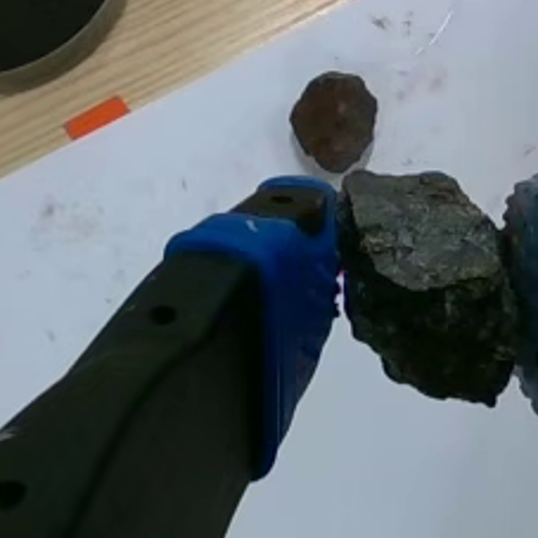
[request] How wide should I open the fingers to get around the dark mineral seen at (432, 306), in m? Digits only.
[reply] 0.023
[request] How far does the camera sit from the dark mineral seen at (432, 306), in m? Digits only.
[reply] 0.122
